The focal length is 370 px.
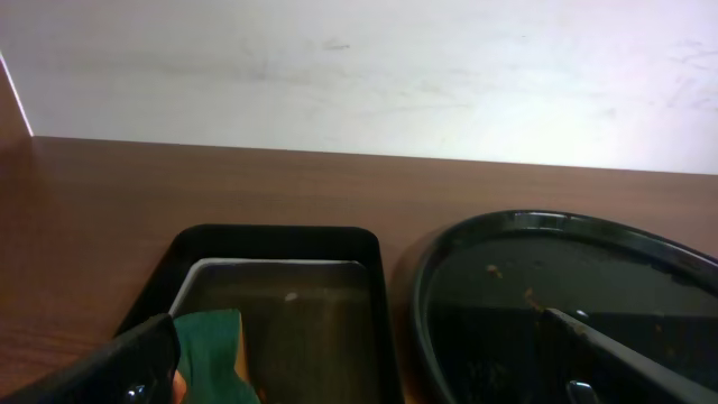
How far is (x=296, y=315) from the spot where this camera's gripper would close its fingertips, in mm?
238

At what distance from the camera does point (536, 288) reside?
1.192ft

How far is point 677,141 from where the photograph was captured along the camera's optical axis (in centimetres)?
62.3

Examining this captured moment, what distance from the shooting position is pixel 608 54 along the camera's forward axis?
56.3 centimetres

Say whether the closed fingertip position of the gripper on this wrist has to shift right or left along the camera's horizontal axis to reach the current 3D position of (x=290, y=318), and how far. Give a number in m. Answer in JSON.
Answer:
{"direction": "left", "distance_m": 0.060}

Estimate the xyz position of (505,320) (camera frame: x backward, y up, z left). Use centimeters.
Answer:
(-32.5, -10.5, -13.0)

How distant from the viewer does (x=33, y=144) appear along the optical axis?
23.79 inches

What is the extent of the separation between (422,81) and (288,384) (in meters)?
0.49

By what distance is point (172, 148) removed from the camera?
625mm

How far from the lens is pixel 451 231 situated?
40.7 cm

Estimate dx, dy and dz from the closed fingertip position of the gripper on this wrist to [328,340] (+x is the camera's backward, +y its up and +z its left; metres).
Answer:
(-0.202, -0.079, 0.026)

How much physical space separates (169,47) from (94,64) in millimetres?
134

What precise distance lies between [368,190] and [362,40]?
23.6 cm

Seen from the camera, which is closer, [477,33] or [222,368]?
[222,368]

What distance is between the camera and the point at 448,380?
10.62 inches

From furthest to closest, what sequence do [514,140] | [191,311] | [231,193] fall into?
[514,140], [231,193], [191,311]

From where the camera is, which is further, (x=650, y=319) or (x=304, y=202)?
(x=304, y=202)

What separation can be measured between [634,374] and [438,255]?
0.32 m

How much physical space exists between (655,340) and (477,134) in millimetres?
399

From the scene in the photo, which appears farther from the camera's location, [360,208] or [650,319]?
[360,208]

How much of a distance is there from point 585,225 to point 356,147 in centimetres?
37.1

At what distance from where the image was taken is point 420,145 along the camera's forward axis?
2.108 feet

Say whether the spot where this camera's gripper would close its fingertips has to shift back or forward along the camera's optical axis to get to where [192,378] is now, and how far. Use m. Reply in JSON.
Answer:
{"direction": "forward", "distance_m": 0.141}

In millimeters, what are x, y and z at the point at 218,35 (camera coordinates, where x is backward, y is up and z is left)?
(-565, 262, 223)

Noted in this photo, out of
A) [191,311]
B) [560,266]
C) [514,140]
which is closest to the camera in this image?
[191,311]

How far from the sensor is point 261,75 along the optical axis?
592 millimetres

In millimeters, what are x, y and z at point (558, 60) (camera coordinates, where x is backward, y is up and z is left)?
(-569, 225, -311)
